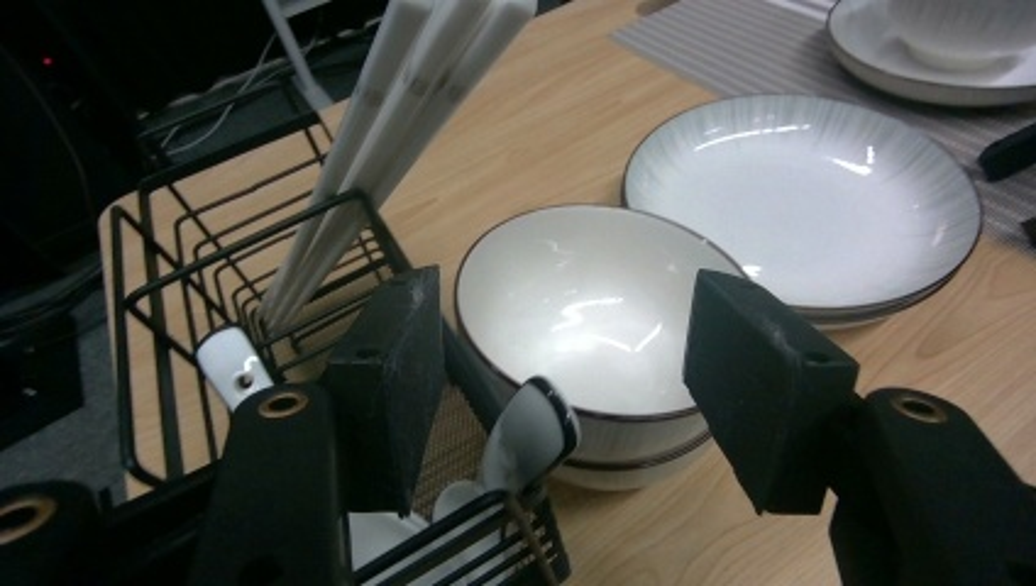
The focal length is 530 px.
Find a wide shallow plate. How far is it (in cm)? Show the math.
Location: (800, 177)
Edges: (682, 112), (946, 275)
Span in pixels = √((946 − 682)² + (275 − 112)²) = 310 px
Physical span ≈ 17.6 cm
Depth = focal length × physical span ÷ span in pixels = 530 × 17.6 ÷ 310 = 30.1 cm
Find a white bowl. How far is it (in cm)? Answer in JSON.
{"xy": [577, 277], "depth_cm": 23.3}
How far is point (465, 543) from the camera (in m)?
0.10
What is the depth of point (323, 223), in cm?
18.3
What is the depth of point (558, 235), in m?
0.23
